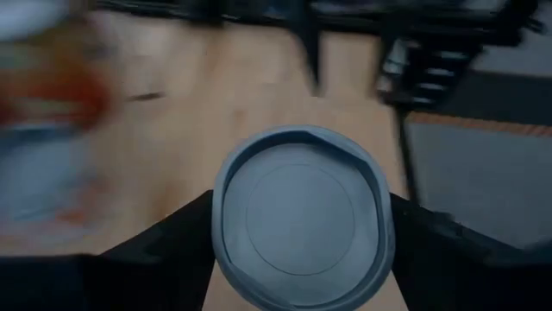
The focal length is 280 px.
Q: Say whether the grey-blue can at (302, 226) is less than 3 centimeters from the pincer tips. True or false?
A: true
